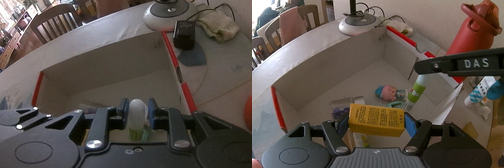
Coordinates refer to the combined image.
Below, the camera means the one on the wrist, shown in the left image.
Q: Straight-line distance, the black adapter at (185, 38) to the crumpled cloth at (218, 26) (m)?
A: 0.121 metres
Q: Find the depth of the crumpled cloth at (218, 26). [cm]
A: 35.5 centimetres
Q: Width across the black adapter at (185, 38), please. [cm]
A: 5.1 centimetres
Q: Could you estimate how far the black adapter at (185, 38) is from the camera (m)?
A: 0.327 metres
